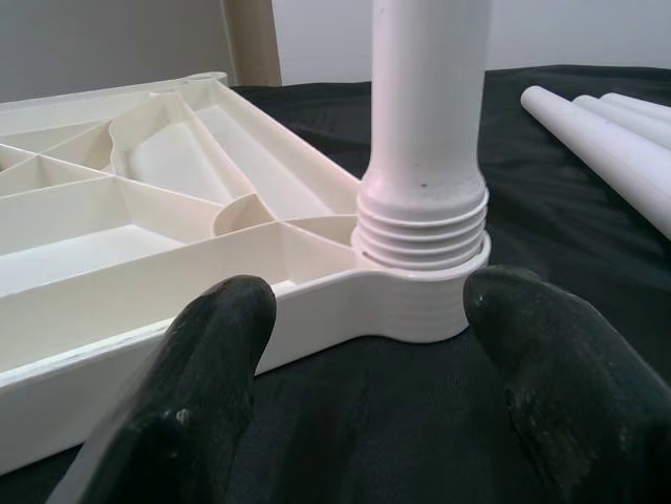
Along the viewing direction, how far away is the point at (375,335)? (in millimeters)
163 millimetres
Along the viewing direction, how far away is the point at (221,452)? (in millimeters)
66 millimetres
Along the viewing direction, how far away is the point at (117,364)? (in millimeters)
116 millimetres
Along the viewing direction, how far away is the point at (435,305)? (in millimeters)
146 millimetres
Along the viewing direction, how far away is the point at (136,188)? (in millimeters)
218 millimetres
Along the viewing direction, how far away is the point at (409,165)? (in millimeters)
131 millimetres
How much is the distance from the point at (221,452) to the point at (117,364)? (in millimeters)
65 millimetres
